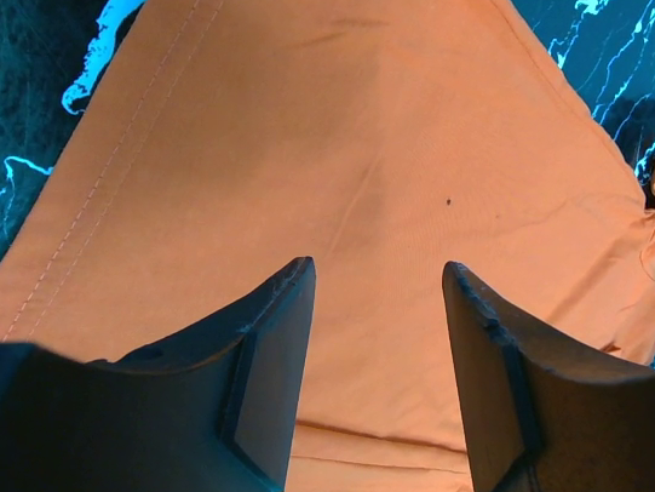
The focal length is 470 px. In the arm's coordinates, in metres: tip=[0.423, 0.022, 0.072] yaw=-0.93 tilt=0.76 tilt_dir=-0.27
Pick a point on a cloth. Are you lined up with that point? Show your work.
Cloth: at (332, 92)
Going straight down, the gripper lands at: (293, 209)
Gap right in the image ≈ 0.019 m
Gap up in the image ≈ 0.046 m
Image right, in the arm's axes = (cos(yaw), sin(yaw)) = (cos(-0.93), sin(-0.93)) = (0.598, -0.802)
Image up, in the arm's axes = (-sin(yaw), cos(yaw)) = (0.802, 0.598)
Move = gap right × image right + gap up × image up = 0.019 × (0.598, -0.802) + 0.046 × (0.802, 0.598) = (0.048, 0.012) m
New position = tip + move = (0.423, 0.022) + (0.048, 0.012) = (0.471, 0.034) m
Length of the move = √(0.048² + 0.012²) = 0.049 m
Lined up (within 0.02 m)? 0.049 ≥ 0.02, so no
